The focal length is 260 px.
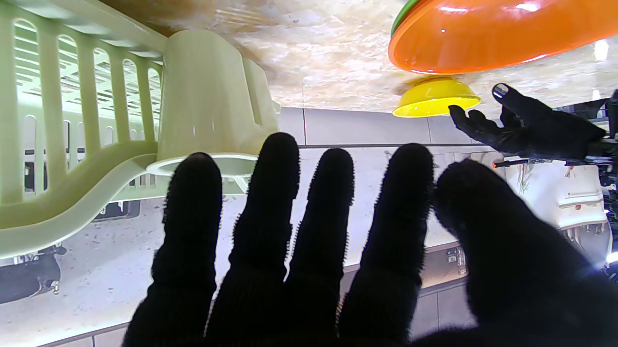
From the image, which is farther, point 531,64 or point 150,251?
point 150,251

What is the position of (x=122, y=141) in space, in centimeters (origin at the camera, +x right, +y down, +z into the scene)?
(-12.3, -2.2, 18.3)

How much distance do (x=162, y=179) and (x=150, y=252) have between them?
153 millimetres

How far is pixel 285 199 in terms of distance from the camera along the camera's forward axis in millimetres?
89

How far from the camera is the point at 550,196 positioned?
7.326 ft

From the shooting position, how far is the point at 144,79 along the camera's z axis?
0.687 ft

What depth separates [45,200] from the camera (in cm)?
14.0

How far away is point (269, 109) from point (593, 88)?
80.2cm

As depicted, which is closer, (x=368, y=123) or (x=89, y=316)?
(x=89, y=316)

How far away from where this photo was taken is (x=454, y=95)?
45.5cm

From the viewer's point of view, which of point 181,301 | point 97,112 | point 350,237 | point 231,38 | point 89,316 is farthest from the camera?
point 350,237

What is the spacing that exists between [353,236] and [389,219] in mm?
671

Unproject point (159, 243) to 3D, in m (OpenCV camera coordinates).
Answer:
(-0.284, 0.145, 0.536)

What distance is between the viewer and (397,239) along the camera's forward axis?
87 millimetres

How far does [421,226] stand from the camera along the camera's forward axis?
0.089 m

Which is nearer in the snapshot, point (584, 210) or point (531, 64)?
point (531, 64)

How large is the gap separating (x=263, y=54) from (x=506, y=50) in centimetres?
26.7

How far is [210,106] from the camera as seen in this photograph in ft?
0.590

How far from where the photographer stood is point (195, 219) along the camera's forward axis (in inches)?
3.20

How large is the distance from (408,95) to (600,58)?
296mm

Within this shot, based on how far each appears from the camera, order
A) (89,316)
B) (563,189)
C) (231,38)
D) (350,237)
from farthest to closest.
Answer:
(563,189), (350,237), (89,316), (231,38)

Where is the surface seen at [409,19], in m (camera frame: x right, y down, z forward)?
(0.072, -0.099, 0.169)

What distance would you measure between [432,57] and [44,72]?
306mm
